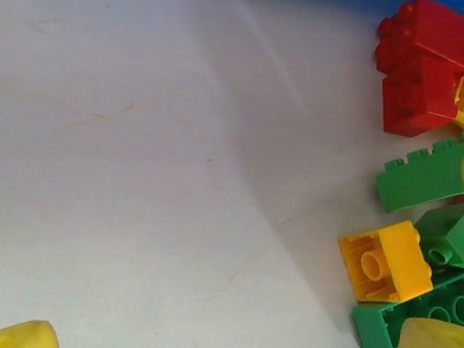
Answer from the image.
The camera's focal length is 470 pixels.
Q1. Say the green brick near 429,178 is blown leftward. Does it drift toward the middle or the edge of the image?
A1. the middle

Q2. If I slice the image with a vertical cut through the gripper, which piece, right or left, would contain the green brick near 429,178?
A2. right

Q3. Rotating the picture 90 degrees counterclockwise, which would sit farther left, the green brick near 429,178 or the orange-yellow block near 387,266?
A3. the green brick

